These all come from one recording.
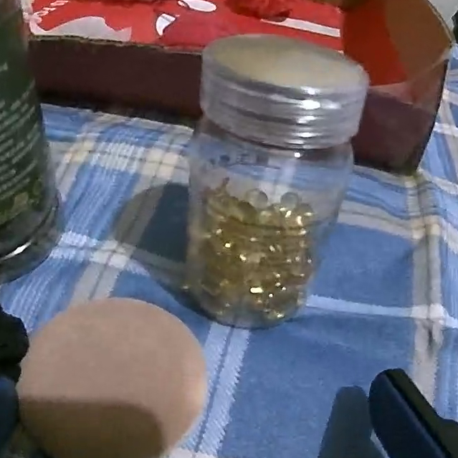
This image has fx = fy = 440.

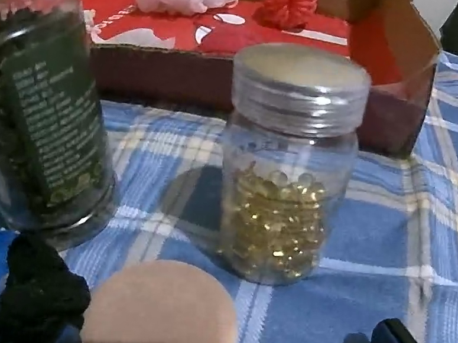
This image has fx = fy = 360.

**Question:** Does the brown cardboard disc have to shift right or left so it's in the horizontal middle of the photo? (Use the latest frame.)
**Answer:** right

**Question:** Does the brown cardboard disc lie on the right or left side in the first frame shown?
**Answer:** left

